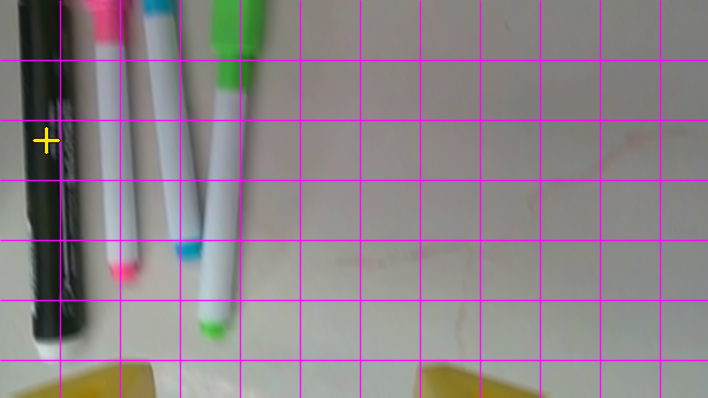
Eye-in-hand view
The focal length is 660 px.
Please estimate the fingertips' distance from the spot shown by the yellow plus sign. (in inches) 5.4in
